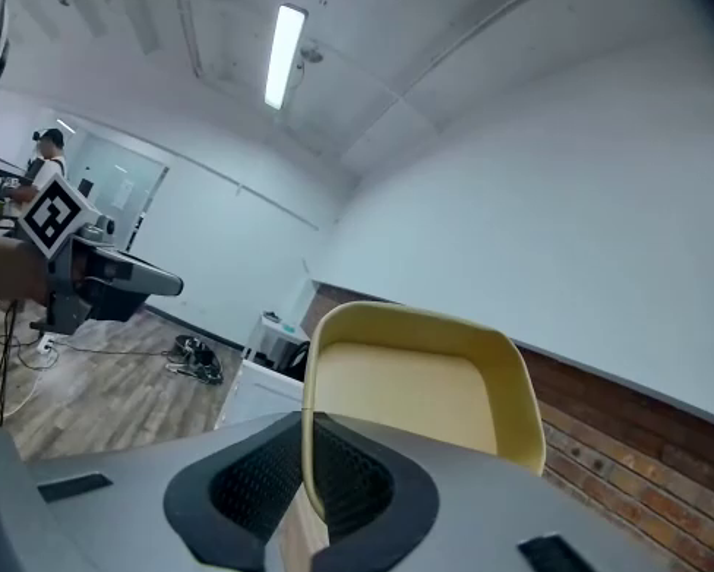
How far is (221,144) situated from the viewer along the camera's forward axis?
2392 millimetres

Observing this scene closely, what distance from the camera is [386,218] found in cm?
196.7

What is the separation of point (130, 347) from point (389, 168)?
10.976ft

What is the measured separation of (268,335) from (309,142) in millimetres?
2919

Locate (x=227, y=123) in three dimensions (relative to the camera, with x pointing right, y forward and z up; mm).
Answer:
(-1699, 2374, 2333)

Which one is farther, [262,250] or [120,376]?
[262,250]

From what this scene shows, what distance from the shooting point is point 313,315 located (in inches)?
109.07

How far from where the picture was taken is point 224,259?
259.6 cm

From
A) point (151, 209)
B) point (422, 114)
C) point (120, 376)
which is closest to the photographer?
point (120, 376)

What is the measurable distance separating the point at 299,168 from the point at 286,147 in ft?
1.256

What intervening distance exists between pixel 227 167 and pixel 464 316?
125.87 inches

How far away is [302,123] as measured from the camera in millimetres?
2556

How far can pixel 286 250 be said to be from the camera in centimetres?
294.1

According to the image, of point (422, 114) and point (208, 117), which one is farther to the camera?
point (208, 117)

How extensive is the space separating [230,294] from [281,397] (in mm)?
2601

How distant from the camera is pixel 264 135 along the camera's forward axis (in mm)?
2629

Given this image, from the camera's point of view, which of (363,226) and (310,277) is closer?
(363,226)

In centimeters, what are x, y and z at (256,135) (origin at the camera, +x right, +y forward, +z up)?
(-132.4, 258.3, 216.8)

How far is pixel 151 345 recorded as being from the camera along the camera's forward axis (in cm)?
162.0

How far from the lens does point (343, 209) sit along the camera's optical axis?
3235 millimetres

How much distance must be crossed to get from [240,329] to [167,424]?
73.02 inches

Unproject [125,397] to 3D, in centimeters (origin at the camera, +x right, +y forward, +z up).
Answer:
(-158.4, 90.3, -77.3)

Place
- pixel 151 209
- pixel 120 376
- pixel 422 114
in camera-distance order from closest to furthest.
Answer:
pixel 120 376, pixel 422 114, pixel 151 209
